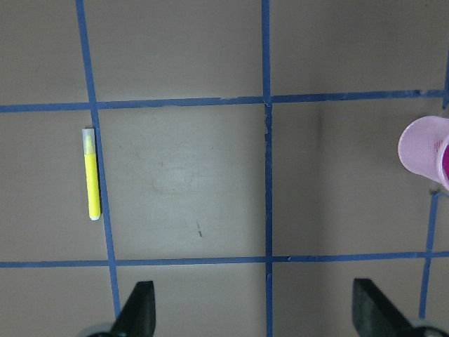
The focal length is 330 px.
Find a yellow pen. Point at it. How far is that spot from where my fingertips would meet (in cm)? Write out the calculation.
Where the fingertips would meet: pixel (251, 286), depth ~ 16.0 cm
Yellow pen: pixel (88, 133), depth ~ 45.3 cm
Ahead = object depth - fingertip depth = 45.3 - 16.0 = 29.3 cm
Right of the fingertips ~ -20.5 cm
Down from the fingertips ~ -10.9 cm
Distance = sqrt(ahead**2 + right**2 + down**2) = sqrt(29.3**2 + (-20.5)**2 + (-10.9)**2) = 37.4 cm
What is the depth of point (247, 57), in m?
0.434
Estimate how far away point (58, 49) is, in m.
0.436
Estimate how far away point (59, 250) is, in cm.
50.2
